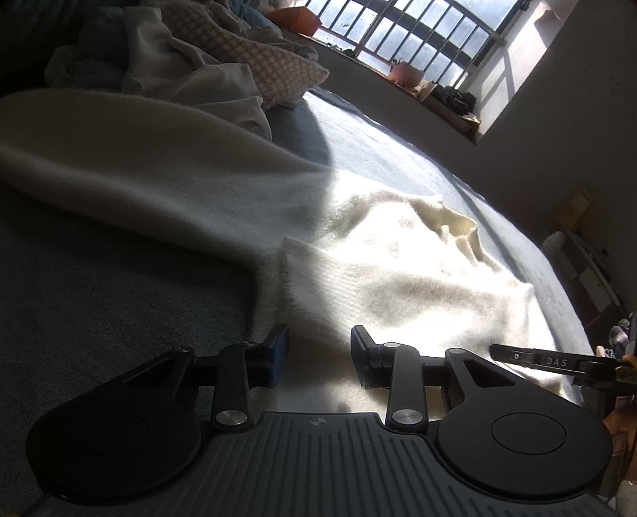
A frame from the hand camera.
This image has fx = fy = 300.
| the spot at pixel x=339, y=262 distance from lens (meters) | 0.230 |
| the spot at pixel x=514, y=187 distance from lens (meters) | 1.459 |
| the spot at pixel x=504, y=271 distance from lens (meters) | 0.446 |
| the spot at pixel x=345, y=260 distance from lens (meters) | 0.235 |
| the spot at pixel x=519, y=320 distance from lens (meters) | 0.345 |
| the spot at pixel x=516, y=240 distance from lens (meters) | 0.767 |
